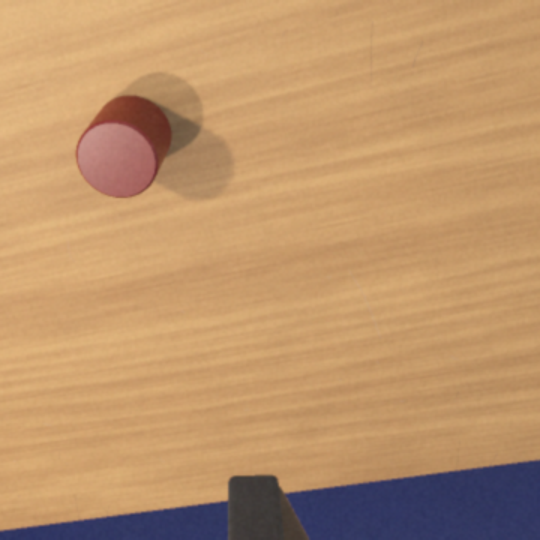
<question>Where's the spot at pixel (387, 2) relative to you, gripper frame, all three ways? In centimeters, please.</question>
<answer>11.1 centimetres right, then 6.9 centimetres up, then 32.2 centimetres forward</answer>
<question>Project the fingertip-to-cylinder vector onto the approach axis: how long is it? In centimeters, please.</question>
<answer>Around 30.9 centimetres</answer>
